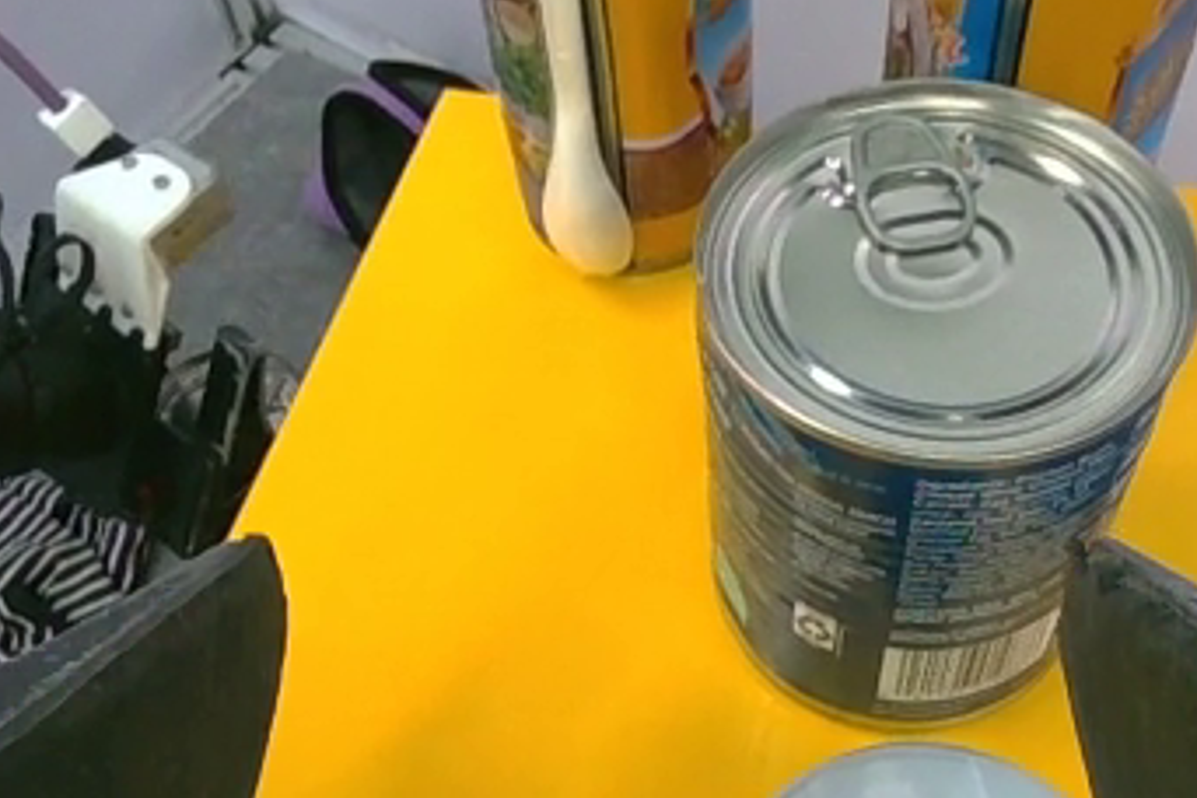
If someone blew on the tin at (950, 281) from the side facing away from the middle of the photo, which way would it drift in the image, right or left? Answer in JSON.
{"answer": "left"}

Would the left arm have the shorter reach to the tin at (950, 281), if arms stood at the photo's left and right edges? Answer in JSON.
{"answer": "no"}

